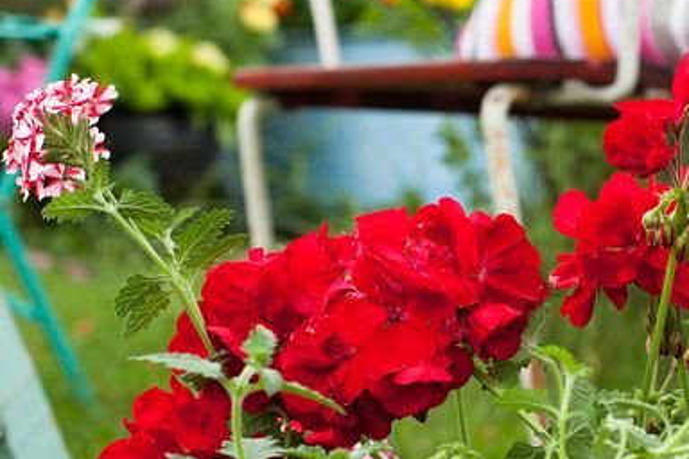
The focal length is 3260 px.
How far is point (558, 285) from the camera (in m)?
1.70
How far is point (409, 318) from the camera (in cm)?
165.6
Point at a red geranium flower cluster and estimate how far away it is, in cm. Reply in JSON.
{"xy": [377, 311], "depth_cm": 165.9}
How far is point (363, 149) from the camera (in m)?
3.98
